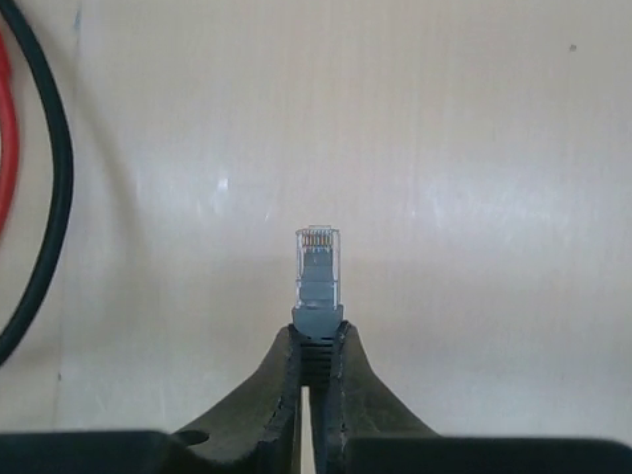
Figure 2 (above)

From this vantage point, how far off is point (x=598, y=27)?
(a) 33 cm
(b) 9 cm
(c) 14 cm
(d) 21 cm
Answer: (d) 21 cm
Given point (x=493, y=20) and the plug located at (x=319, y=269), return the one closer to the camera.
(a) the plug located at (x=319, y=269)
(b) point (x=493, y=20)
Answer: (a) the plug located at (x=319, y=269)
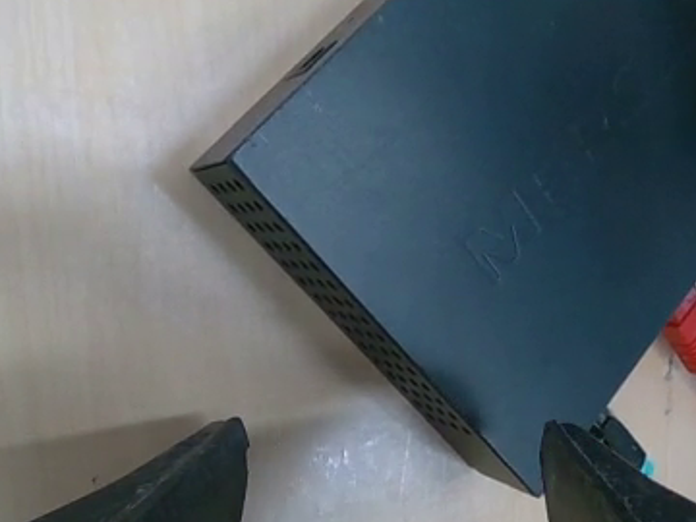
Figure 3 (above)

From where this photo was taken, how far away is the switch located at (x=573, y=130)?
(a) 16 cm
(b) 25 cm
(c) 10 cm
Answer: (a) 16 cm
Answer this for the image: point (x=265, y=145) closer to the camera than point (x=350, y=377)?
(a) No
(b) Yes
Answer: (b) Yes
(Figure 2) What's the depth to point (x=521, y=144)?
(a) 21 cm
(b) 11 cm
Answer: (a) 21 cm
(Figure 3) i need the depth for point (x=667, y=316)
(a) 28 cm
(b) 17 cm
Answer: (b) 17 cm
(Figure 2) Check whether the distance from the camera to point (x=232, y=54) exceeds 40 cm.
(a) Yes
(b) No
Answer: (b) No
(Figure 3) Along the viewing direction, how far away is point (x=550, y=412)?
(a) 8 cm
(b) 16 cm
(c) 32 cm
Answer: (b) 16 cm
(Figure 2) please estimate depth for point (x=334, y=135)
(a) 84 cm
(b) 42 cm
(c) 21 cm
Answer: (c) 21 cm
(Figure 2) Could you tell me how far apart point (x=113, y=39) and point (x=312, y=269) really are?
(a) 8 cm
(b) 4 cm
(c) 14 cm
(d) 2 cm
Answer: (c) 14 cm
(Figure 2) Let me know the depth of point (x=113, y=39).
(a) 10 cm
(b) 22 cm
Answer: (b) 22 cm
